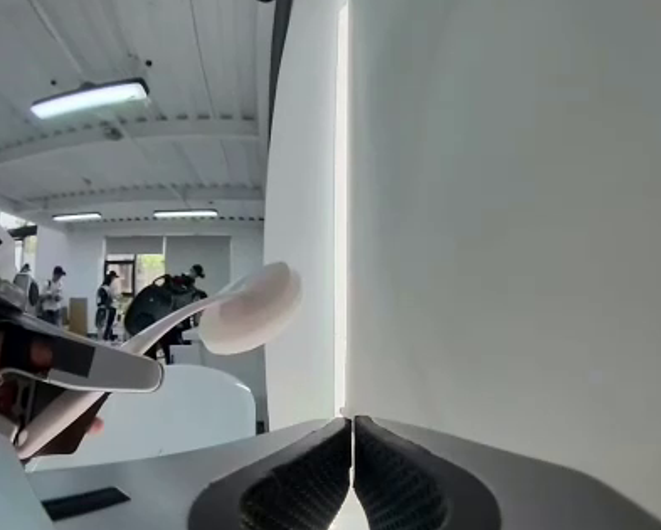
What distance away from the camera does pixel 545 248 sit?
13.8cm

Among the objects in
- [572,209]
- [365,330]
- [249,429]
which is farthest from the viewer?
[249,429]

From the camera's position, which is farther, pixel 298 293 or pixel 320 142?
pixel 320 142

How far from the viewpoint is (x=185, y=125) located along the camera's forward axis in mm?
2668

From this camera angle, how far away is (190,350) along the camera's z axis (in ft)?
5.13

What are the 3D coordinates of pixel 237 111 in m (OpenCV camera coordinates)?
(-1.043, -1.727, 2.641)

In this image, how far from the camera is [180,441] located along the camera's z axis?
836mm

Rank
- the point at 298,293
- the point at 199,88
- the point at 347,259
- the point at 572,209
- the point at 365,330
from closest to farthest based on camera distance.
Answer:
the point at 572,209 < the point at 298,293 < the point at 365,330 < the point at 347,259 < the point at 199,88

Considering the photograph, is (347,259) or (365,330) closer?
(365,330)

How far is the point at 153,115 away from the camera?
8.188ft

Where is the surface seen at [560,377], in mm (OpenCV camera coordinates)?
(144, 68, 115)

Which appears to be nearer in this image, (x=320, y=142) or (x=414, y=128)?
(x=414, y=128)

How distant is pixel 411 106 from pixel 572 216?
0.872 ft

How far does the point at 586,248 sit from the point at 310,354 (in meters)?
0.52

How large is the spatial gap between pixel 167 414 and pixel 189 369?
0.22 metres

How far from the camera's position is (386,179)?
0.38 meters

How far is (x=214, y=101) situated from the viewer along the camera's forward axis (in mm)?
2445

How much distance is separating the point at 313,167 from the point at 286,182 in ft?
0.25

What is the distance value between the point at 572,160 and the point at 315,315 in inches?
20.20

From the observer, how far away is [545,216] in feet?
0.45

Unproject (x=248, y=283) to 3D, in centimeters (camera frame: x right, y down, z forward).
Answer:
(-9.0, 1.9, 27.5)

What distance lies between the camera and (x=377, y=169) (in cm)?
41.6

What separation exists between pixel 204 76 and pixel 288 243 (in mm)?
2559
